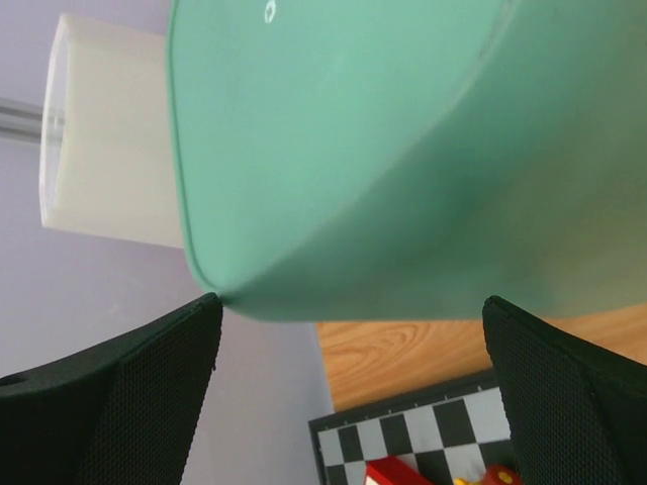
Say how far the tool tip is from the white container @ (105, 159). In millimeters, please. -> ~230 mm
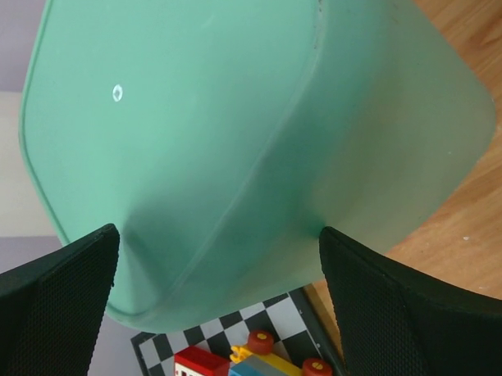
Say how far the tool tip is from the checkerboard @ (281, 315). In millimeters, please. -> ~267 mm
